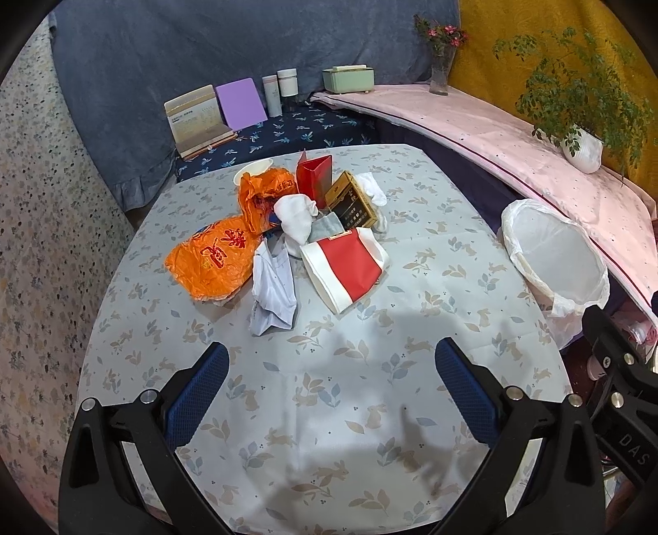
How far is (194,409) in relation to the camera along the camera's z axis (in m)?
0.073

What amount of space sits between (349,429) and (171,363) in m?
0.215

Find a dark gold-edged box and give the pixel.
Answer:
(352, 203)

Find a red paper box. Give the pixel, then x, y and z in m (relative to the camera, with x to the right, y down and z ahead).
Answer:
(314,175), at (-0.021, -0.124, 0.326)

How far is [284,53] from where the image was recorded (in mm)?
758

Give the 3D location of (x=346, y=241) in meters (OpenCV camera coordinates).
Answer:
(0.018, -0.029, 0.285)

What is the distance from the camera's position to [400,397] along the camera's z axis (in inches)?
8.25

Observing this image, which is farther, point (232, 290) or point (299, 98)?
point (299, 98)

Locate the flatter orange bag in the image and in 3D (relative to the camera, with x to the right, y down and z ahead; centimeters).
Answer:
(211,259), at (-14.6, -1.1, 28.9)

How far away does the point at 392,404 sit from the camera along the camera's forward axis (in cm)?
20.6

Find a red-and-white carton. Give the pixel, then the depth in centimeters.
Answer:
(348, 268), 27.5 centimeters

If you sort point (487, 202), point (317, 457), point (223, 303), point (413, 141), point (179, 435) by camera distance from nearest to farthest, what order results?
point (179, 435) < point (317, 457) < point (223, 303) < point (487, 202) < point (413, 141)

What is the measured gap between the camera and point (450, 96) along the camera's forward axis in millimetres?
897

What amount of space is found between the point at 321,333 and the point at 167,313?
215 mm

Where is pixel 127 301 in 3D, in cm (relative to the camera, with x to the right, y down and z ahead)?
(-32.6, 5.5, 30.8)

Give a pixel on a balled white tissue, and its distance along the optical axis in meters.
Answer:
[296, 216], 0.309 meters

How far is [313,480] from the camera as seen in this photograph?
16.3 centimetres

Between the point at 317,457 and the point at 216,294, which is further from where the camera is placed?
the point at 216,294

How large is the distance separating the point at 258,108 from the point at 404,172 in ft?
2.442

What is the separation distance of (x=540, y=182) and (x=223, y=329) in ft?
2.078

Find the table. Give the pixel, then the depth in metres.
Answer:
(370,411), 0.204 metres

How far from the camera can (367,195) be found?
32.1cm

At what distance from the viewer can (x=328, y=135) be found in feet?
2.521
